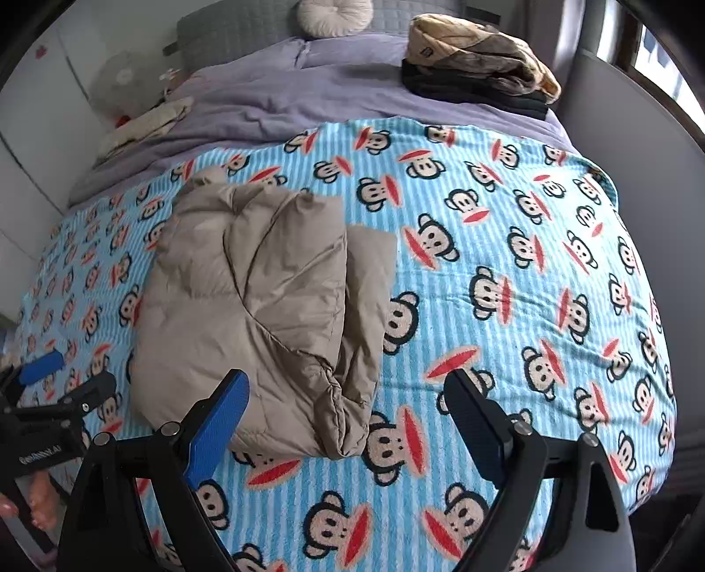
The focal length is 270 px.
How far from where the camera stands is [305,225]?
230 mm

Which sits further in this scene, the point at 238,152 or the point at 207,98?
the point at 207,98

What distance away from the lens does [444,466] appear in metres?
0.232

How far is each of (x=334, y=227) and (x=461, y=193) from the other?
0.920 feet

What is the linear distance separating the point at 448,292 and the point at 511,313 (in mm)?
94

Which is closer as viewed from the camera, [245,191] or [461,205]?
[245,191]

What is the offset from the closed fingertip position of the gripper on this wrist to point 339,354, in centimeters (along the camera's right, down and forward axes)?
(-0.6, 1.0, 10.3)

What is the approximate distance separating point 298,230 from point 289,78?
0.828 metres

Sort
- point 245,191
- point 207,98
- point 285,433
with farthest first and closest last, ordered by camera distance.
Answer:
point 207,98 > point 245,191 > point 285,433

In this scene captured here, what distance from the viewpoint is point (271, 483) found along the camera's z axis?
24.1 cm

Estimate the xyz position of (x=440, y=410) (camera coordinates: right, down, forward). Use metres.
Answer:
(0.105, 0.121, 0.267)

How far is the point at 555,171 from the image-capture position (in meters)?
0.413

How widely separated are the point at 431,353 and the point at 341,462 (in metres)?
0.157

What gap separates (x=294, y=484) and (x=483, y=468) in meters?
0.242

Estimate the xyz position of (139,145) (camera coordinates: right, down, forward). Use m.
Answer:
(-0.689, -0.518, 0.594)

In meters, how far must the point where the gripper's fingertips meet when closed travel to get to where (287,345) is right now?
0.095

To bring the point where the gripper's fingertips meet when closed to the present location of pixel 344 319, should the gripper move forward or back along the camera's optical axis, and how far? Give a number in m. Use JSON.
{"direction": "forward", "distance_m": 0.110}

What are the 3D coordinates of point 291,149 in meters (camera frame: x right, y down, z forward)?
(-0.108, -0.305, 0.478)

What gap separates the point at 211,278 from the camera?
23.5 cm

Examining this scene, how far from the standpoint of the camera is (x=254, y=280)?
0.229m

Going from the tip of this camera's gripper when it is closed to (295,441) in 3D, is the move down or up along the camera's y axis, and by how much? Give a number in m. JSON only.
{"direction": "down", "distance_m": 0.083}

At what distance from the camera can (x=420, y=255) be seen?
0.352m

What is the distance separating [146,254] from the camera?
0.415 meters

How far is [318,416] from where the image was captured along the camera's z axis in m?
0.216

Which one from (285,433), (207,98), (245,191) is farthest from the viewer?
(207,98)

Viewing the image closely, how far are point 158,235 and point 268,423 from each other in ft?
1.472

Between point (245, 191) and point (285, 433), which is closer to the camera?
point (285, 433)
